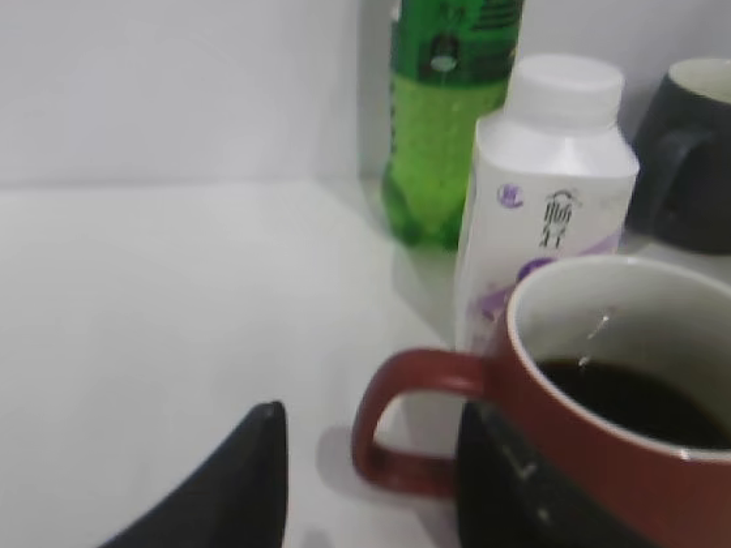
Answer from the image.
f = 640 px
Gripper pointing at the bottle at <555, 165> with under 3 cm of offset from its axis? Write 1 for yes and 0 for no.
0
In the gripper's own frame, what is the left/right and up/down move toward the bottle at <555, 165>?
It's 6.6 cm to the right and 3.2 cm up.
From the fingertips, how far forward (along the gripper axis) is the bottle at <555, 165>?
Still 12.6 cm.
